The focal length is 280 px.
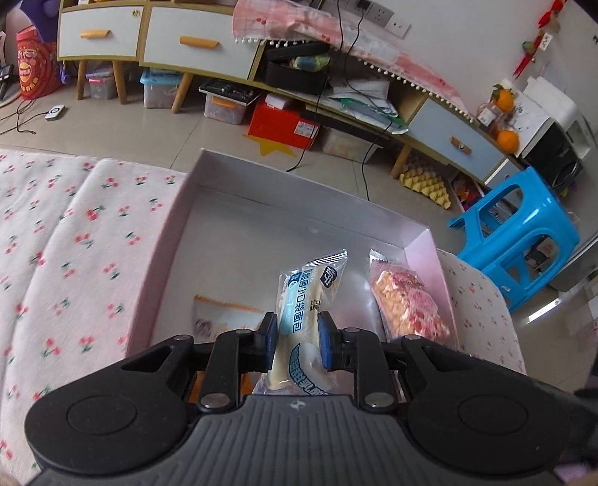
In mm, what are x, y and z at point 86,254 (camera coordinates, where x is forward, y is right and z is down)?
(171, -162, 0)

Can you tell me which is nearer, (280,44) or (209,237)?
(209,237)

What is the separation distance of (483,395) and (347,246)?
22.9 cm

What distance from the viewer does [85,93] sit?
2.278ft

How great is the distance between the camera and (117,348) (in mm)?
148

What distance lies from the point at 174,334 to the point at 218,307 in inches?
1.41

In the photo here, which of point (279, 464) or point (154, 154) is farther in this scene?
point (154, 154)

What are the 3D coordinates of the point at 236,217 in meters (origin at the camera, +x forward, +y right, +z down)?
(0.243, -0.054, -0.033)

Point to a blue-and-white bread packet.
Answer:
(310,295)

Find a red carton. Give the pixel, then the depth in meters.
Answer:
(282, 121), 0.833 meters

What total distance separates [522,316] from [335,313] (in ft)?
4.638

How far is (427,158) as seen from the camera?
1.187 metres

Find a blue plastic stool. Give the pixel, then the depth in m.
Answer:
[523,231], 0.646 m

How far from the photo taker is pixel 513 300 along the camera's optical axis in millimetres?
775

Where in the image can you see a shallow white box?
[175, 239]

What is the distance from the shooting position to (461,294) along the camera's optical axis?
31.5 cm

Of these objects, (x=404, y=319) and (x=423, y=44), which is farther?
(x=423, y=44)

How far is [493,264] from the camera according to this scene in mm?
745

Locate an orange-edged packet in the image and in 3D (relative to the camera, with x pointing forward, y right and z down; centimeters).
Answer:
[224,317], at (17.4, -4.7, 4.1)

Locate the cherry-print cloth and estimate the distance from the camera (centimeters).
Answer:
(64, 239), 16.7 centimeters

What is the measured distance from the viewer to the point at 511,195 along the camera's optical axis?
38.82 inches

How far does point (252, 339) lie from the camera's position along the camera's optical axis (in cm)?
10.3

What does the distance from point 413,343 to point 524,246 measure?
0.920 metres
